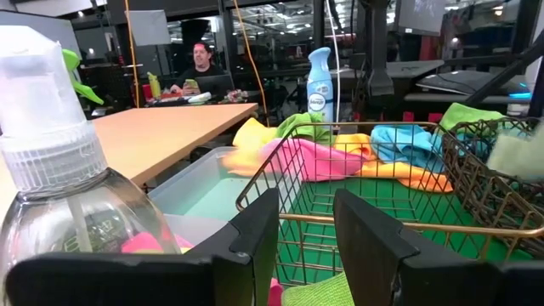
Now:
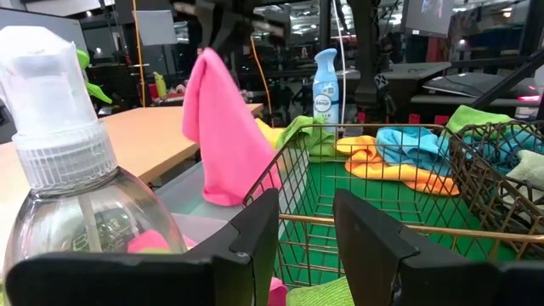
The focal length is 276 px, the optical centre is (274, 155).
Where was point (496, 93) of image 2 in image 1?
[488, 91]
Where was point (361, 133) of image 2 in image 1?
[356, 131]
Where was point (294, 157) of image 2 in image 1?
[289, 156]
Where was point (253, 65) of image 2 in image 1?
[248, 64]
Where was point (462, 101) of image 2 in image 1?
[455, 99]
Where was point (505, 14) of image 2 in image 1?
[496, 13]
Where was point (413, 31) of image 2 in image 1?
[406, 30]
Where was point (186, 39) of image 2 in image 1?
[180, 39]
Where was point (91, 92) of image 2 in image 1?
[82, 93]
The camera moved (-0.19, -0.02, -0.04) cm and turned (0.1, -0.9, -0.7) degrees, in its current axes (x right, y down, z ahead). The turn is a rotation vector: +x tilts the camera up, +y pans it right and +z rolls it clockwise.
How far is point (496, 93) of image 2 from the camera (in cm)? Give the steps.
Match in image 1: (488, 91)
Lens distortion: small
Without the rotation = (488, 91) rotated by (-0.1, 0.9, 0.7) degrees = (496, 93)
Parallax in x = 496 − 496 = 0 px, too small to triangulate
Estimated depth ≈ 61.2 cm
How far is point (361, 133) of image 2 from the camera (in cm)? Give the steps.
Match in image 1: (356, 131)
Lens distortion: small
Without the rotation = (356, 131) rotated by (-0.1, 0.9, 0.7) degrees = (361, 132)
Parallax in y = 132 − 133 = -1 px, too small to triangulate
Estimated depth ≈ 76.7 cm
